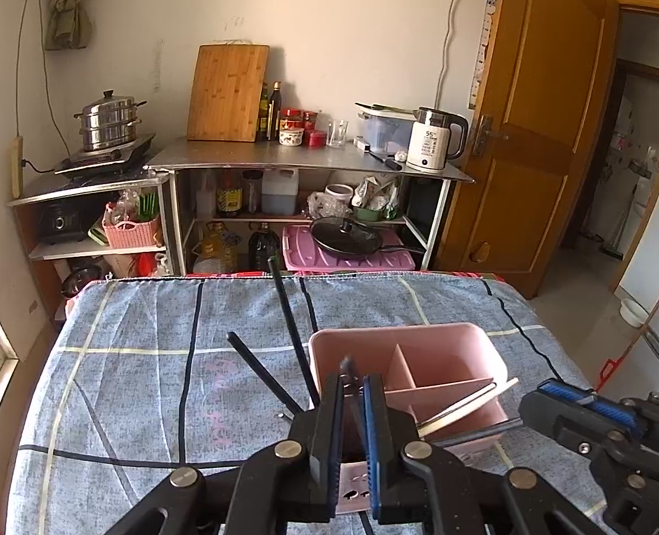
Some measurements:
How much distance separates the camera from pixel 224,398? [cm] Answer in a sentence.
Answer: In camera coordinates, pixel 224,398 has a depth of 33.5cm.
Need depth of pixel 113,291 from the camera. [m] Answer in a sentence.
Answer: The z-distance from the camera to pixel 113,291 is 0.464m.
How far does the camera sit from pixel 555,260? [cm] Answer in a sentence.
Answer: In camera coordinates, pixel 555,260 has a depth of 242.8cm.
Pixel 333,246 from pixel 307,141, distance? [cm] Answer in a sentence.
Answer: The direct distance between pixel 333,246 and pixel 307,141 works out to 48.1cm.
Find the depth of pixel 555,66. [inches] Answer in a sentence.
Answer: The depth of pixel 555,66 is 41.8in.
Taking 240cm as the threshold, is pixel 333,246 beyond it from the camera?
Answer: nope
